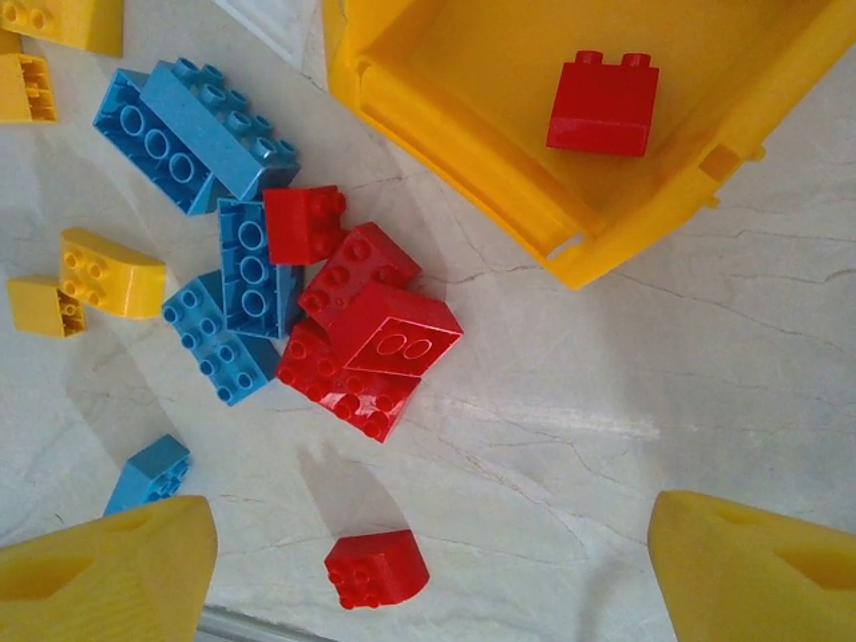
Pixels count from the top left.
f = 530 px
The horizontal direction the red block near <605, 100> must move in the image to reach the red lego near <304, 217> is left.
If the robot picked up the yellow bin near <452, 76>, it would carry it to the red block near <605, 100> by moving it to the right in the frame.
the on-screen vertical direction for getting the yellow bin near <452, 76> to the red lego near <304, 217> is down
The vertical direction in the picture that takes the red lego near <304, 217> to the red block near <605, 100> is up.
